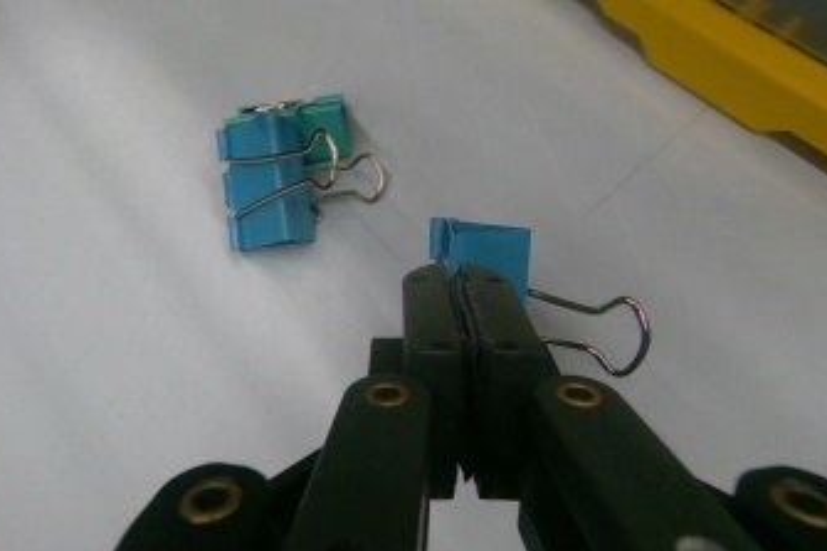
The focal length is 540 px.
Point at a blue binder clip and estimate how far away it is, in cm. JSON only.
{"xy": [285, 137], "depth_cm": 17.6}
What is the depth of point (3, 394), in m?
0.173
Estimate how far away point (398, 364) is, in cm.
9.0
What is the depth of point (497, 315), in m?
0.094
